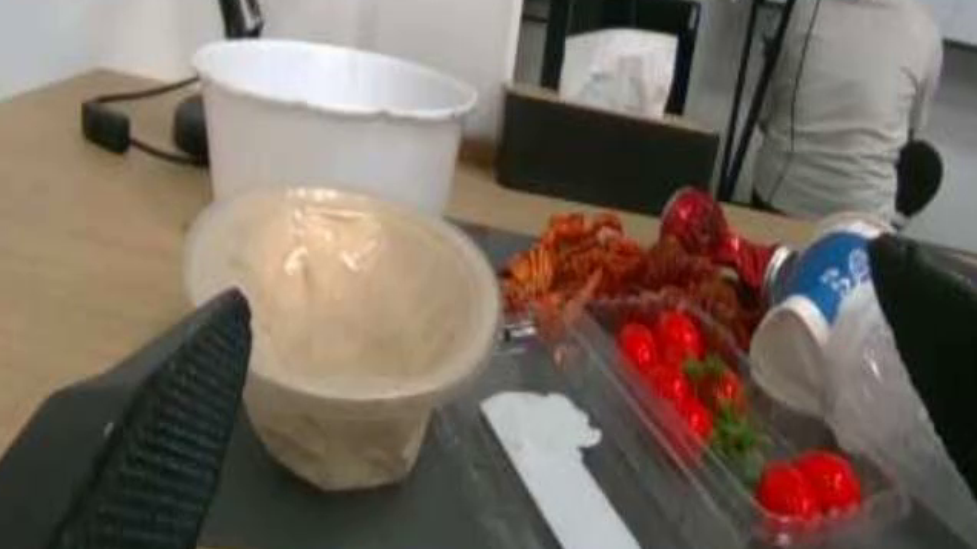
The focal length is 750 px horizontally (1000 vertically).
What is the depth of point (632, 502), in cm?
35.4
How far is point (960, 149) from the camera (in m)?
3.00
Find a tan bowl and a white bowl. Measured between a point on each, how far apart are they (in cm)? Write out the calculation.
Tan bowl: pixel (377, 308), depth ≈ 41.5 cm
White bowl: pixel (300, 111), depth ≈ 49.3 cm
Offset across the image ≈ 11.1 cm
Depth offset = 49.3 - 41.5 = 7.8 cm
Straight-line distance = √(offset across the image² + depth offset²) = √(11.1² + 7.8²) = 13.6 cm
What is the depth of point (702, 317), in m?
0.49
